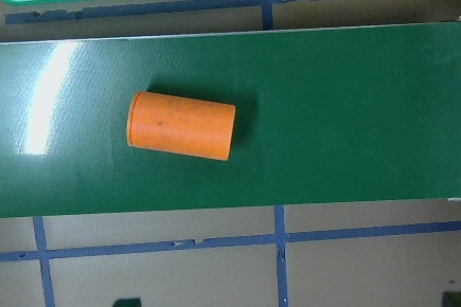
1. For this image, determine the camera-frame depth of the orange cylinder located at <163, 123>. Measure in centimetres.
approx. 38.7 centimetres
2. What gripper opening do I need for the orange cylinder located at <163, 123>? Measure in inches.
approx. 1.7 inches
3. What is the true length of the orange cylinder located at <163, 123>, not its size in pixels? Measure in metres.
approx. 0.082 metres
